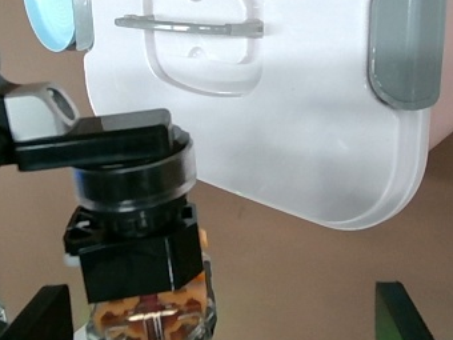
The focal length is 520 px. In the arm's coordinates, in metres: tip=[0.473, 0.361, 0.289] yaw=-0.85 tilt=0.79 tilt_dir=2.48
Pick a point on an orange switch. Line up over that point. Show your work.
Orange switch: pixel (141, 283)
Where the gripper would land: (223, 292)
Gap right in the picture ≈ 0.004 m
Gap up in the picture ≈ 0.020 m
Picture right, in the arm's axes = (cos(yaw), sin(yaw)) = (cos(-0.85), sin(-0.85)) = (0.660, -0.751)
Picture up, in the arm's axes = (-sin(yaw), cos(yaw)) = (0.751, 0.660)
Move = gap right × picture right + gap up × picture up = 0.004 × (0.660, -0.751) + 0.020 × (0.751, 0.660) = (0.018, 0.010) m
Goal = tip + move = (0.473, 0.361) + (0.018, 0.010) = (0.491, 0.371) m
Length of the move = √(0.018² + 0.010²) = 0.021 m
Already lined up (within 0.02 m)? 0.021 ≥ 0.02, so no
